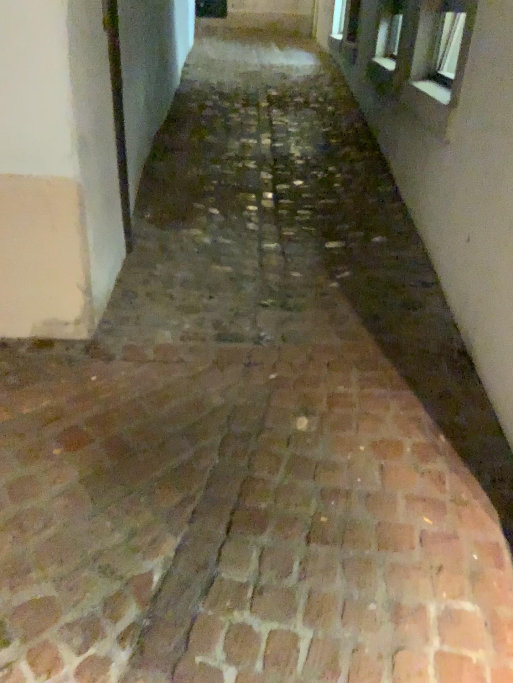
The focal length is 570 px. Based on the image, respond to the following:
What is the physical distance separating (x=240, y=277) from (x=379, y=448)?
1132 millimetres

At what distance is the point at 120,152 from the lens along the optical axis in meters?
2.46

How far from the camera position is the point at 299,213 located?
3.19 metres

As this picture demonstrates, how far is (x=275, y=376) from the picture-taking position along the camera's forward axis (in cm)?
199

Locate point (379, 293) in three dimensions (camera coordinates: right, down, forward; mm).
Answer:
(537, -176, 2477)

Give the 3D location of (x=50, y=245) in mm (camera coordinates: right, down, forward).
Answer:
(-666, -289, 1858)

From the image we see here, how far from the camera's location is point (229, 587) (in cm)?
132

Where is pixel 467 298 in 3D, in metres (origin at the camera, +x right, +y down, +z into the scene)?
(0.80, -0.13, 2.15)

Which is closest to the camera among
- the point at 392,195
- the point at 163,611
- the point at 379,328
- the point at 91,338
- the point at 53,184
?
the point at 163,611

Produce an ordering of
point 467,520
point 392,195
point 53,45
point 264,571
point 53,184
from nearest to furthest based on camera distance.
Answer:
point 264,571 → point 467,520 → point 53,45 → point 53,184 → point 392,195

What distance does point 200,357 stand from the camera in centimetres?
205

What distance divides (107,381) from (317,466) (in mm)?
742

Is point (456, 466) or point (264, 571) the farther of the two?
point (456, 466)

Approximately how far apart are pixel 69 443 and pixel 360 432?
2.84 feet

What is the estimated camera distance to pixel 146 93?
11.8 ft

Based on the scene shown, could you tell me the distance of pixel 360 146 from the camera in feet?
14.1

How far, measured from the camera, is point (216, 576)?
134 cm

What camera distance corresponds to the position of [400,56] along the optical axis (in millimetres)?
3648

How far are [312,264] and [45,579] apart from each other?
1.82 metres

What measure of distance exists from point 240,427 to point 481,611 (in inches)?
32.0

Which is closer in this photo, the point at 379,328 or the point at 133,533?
the point at 133,533

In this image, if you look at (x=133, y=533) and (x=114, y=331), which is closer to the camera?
(x=133, y=533)

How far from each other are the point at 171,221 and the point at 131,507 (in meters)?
1.84
